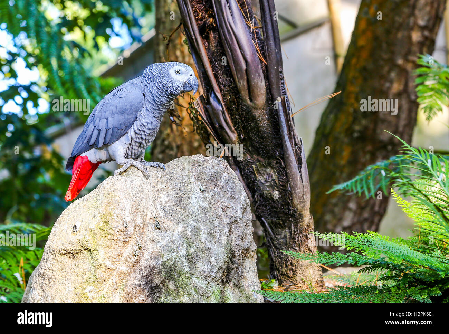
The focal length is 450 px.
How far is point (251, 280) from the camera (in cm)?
78.5
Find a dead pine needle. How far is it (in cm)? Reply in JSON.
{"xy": [317, 102], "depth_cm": 95.8}
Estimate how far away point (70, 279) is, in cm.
70.0
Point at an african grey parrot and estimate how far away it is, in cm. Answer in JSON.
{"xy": [127, 122], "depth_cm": 82.6}
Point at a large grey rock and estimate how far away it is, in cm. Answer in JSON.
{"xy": [153, 239], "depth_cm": 73.7}
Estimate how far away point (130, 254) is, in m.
0.716
